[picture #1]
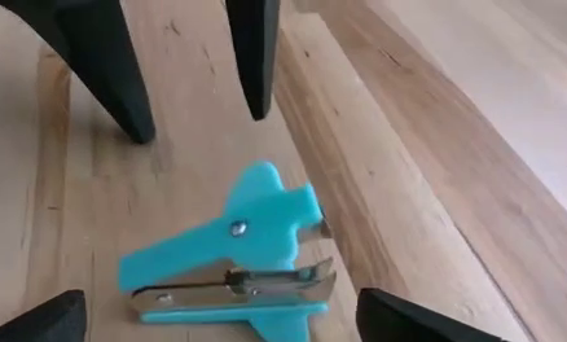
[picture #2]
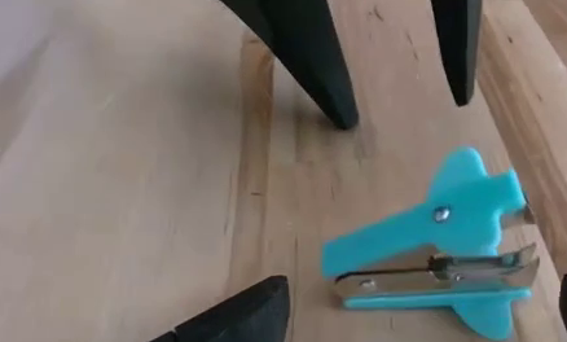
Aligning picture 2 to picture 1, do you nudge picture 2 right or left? left
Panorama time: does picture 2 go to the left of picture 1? yes
